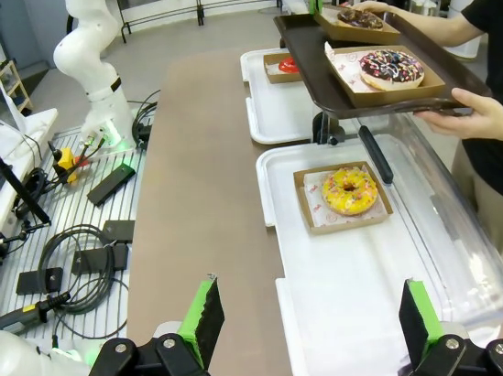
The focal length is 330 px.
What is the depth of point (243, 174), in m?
0.643
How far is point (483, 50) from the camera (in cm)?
313.8
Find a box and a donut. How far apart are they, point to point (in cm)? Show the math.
Box: pixel (298, 176), depth ≈ 59.6 cm
Donut: pixel (349, 189), depth ≈ 56.9 cm
Difference across the image ≈ 9.2 cm
Depth difference = 59.6 - 56.9 = 2.7 cm
Distance = √(difference across the image² + depth difference²) = √(9.2² + 2.7²) = 9.6 cm
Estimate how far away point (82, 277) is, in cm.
63.8
